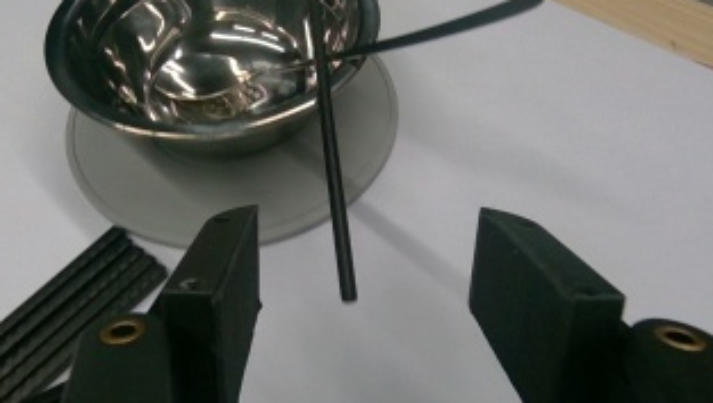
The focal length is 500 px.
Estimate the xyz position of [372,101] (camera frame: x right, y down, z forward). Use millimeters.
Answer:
(7, -49, 246)

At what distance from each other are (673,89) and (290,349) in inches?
9.21

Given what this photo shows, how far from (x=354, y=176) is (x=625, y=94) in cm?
15.1

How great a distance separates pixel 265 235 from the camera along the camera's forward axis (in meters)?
0.201

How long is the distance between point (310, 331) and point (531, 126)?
14.7 centimetres

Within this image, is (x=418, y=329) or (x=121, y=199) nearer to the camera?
(x=418, y=329)

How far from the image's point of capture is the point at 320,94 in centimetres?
17.8

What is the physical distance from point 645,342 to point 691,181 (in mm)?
202

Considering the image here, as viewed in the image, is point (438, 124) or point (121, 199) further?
point (438, 124)

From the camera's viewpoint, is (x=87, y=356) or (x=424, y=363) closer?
(x=87, y=356)

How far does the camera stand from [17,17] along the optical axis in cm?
27.9

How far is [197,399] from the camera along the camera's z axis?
70 mm

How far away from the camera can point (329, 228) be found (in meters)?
0.209

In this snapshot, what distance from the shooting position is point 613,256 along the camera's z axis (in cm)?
20.9

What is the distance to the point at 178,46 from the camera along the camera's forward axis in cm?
24.4

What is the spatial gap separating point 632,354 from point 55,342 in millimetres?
182

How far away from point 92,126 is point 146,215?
6.2 centimetres

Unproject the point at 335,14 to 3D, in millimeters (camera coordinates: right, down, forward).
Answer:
(-10, -85, 227)

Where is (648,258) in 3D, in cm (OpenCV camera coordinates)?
(11.7, 2.3, 20.9)

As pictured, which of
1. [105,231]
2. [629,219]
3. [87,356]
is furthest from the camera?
[629,219]

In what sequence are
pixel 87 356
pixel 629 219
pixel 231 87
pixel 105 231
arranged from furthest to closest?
pixel 231 87, pixel 629 219, pixel 105 231, pixel 87 356

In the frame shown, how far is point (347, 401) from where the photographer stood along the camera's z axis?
0.170 meters

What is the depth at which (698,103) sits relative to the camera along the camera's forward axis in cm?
26.1
